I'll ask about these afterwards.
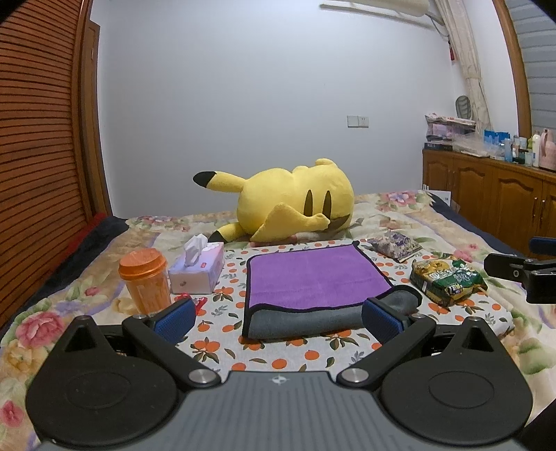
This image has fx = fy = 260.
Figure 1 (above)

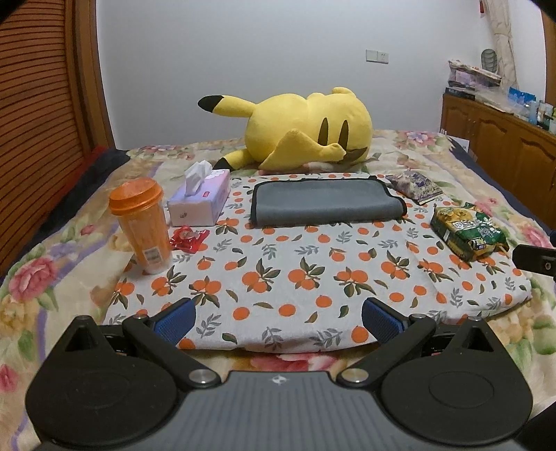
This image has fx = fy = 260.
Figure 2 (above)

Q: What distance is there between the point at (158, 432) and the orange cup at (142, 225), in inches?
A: 13.1
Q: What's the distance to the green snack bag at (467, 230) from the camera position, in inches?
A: 14.6
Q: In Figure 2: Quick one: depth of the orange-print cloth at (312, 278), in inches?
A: 14.2
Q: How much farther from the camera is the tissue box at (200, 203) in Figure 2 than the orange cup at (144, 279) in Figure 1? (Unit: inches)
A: 4.1
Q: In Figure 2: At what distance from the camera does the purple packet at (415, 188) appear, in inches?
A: 21.3
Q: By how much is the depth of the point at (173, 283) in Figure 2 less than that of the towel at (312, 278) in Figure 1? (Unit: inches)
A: 7.7
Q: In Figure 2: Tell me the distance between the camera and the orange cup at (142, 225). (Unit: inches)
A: 12.6
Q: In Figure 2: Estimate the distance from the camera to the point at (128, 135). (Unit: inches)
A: 63.9
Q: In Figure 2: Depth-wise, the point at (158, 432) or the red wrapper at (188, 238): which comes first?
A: point at (158, 432)
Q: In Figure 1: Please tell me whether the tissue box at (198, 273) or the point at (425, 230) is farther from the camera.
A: point at (425, 230)
